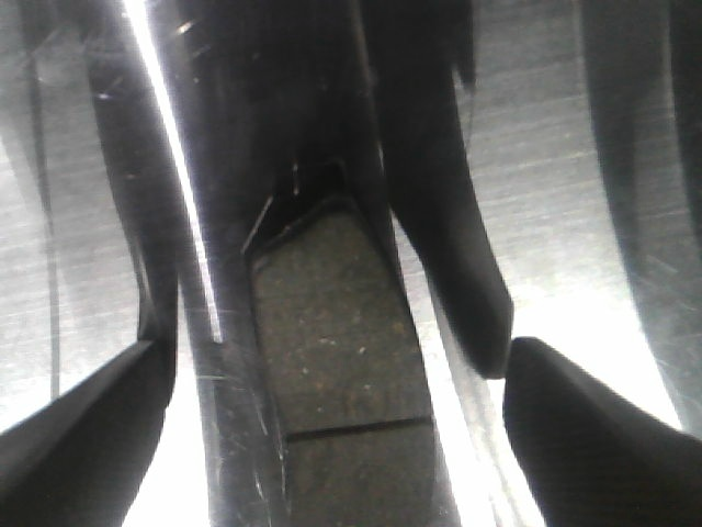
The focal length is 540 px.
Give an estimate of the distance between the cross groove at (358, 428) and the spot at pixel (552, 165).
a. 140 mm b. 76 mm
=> b
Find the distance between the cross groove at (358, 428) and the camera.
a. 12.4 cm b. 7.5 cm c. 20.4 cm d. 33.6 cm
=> a
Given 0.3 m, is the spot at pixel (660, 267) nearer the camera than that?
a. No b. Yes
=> b
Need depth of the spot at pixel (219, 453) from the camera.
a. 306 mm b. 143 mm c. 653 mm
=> b
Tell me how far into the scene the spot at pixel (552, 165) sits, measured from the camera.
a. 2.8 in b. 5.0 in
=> b
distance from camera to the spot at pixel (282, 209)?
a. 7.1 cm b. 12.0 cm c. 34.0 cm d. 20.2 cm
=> b
